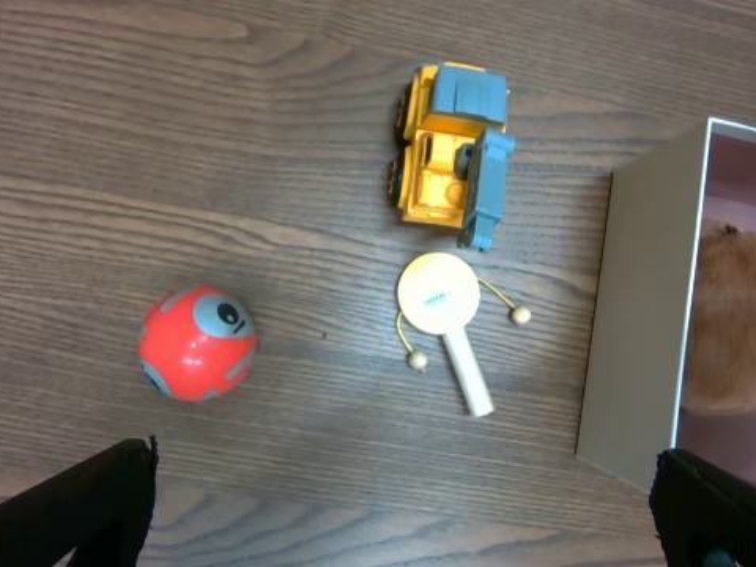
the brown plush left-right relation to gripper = right
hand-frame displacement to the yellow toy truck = right 21mm, then up 7mm, then forward 199mm
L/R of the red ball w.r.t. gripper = left
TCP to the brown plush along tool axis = 160mm
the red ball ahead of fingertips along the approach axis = 139mm
